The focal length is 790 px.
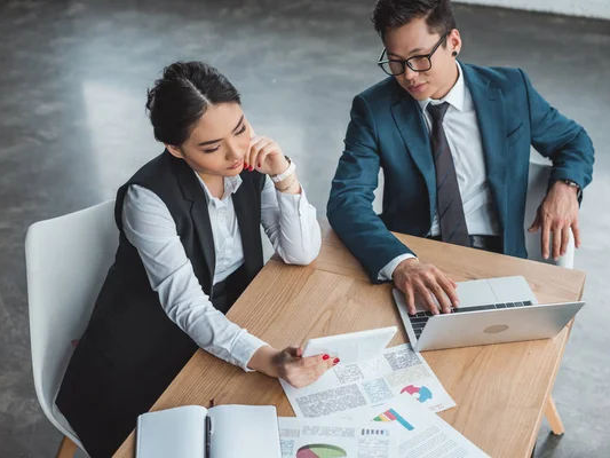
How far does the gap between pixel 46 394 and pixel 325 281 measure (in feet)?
2.47

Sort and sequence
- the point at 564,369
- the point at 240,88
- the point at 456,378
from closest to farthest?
the point at 456,378, the point at 564,369, the point at 240,88

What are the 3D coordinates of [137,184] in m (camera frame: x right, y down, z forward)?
(-0.39, -0.10, 1.86)

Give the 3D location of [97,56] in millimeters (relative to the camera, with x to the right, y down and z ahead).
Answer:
(-1344, -1118, 5175)

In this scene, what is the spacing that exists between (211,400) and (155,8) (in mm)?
4701

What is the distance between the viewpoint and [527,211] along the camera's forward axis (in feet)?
7.73

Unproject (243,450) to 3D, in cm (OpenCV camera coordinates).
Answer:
(-11, 41, 147)

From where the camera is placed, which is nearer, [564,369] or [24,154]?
[564,369]

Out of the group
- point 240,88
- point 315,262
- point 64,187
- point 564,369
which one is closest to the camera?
point 315,262

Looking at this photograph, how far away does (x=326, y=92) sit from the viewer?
15.5 ft

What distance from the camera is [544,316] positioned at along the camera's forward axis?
1.63 meters

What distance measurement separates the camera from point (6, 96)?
4742mm

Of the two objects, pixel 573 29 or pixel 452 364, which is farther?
pixel 573 29

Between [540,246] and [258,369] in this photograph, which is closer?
[258,369]

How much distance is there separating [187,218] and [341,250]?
42cm

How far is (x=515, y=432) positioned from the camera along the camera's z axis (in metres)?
1.53

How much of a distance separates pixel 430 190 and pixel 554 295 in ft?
1.76

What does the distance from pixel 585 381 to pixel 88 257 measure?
185cm

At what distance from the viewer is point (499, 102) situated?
2.24 m

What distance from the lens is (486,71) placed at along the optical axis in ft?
7.44

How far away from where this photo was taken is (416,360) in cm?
169

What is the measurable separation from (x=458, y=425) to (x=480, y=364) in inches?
7.2

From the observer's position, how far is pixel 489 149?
2.25m
